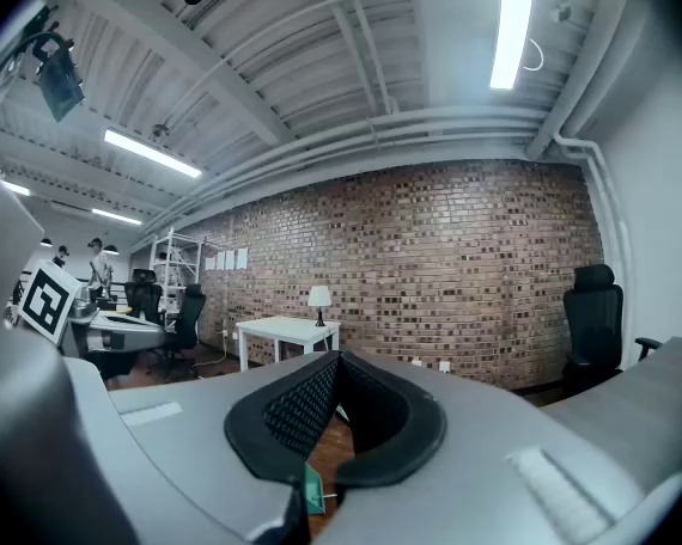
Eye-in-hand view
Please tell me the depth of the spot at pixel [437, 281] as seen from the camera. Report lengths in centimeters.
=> 150.2 centimeters.
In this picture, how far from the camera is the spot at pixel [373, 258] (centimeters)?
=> 172.9 centimeters.
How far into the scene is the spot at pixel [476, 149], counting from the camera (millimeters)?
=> 1380 millimeters.
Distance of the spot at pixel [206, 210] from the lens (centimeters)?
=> 296.8 centimeters.
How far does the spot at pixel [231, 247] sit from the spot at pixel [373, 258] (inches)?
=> 86.4 inches.
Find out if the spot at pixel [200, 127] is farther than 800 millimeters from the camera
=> Yep.
